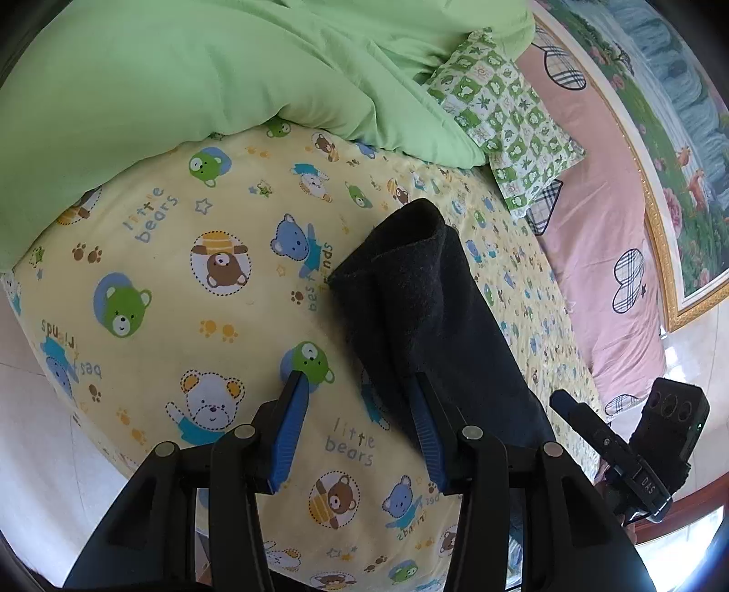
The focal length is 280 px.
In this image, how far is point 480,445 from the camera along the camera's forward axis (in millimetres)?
70

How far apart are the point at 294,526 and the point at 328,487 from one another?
27 mm

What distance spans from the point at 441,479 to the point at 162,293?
0.403ft

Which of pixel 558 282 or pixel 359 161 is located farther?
pixel 558 282

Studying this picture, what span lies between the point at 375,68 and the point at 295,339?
0.27 metres

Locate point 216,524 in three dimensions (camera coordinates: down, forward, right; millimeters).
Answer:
(49, 41, -31)

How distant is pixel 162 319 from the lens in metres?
0.10

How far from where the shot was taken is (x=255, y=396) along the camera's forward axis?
0.366 feet

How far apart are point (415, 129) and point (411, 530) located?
375 millimetres

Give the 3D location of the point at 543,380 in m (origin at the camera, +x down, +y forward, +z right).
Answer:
(0.138, 0.410, 0.332)

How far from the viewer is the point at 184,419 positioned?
90 mm

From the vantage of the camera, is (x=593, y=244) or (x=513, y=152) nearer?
(x=513, y=152)

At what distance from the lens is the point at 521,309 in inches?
15.94

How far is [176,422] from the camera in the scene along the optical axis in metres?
0.09

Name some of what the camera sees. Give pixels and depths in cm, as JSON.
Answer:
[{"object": "green checked pillow", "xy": [506, 119], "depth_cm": 36.3}, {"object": "pink heart-print cover", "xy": [592, 237], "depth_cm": 49.5}, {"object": "yellow bear-print bed sheet", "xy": [182, 283], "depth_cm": 10.4}, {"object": "green quilt", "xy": [205, 91], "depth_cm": 9.1}]

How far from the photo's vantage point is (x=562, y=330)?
1.854 ft

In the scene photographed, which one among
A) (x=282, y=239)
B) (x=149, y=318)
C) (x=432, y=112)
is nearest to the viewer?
(x=149, y=318)

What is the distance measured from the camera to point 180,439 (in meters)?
0.09
